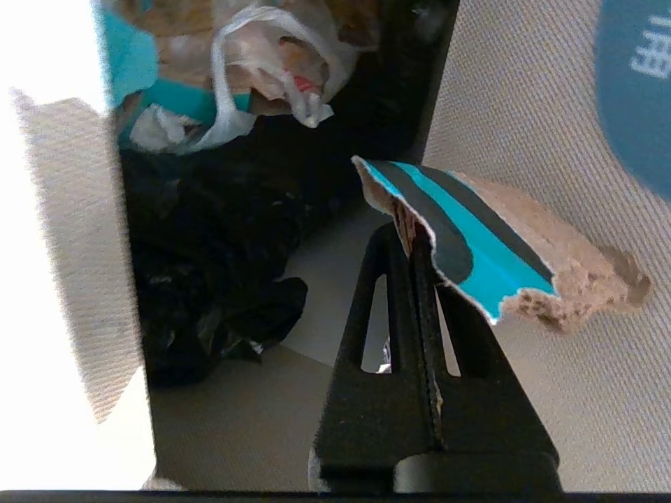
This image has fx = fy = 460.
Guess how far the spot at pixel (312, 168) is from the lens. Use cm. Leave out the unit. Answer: 32.5
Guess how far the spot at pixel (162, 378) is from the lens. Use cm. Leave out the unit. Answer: 21.1
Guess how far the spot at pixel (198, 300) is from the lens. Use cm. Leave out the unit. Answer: 20.6
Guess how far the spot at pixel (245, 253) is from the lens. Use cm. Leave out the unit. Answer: 23.4
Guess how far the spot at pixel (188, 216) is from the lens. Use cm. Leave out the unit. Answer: 24.1
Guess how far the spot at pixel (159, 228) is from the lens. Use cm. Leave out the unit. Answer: 23.2
